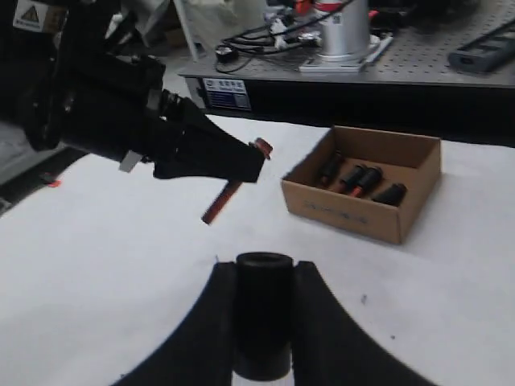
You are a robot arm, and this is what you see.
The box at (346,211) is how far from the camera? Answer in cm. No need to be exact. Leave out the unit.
45
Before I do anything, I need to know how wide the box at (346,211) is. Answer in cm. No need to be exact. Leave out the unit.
16
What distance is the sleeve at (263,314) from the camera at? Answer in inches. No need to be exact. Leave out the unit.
4
